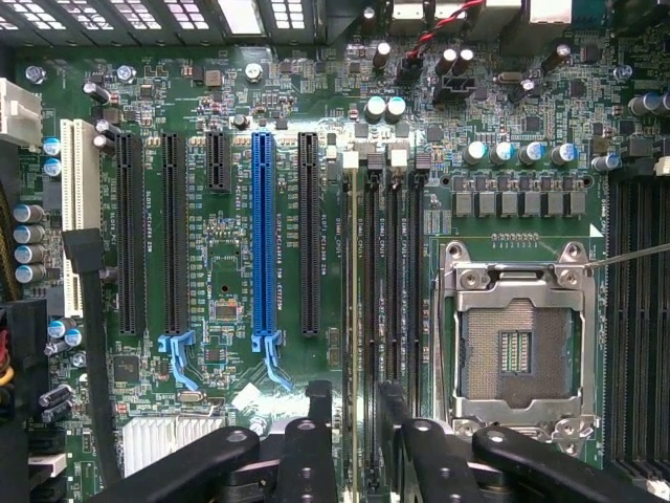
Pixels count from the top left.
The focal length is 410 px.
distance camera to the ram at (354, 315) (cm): 18.9
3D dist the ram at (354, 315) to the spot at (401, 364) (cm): 3.2
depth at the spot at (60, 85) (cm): 18.9
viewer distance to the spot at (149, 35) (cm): 18.0
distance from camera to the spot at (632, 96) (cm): 19.1
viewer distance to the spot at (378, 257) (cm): 19.0
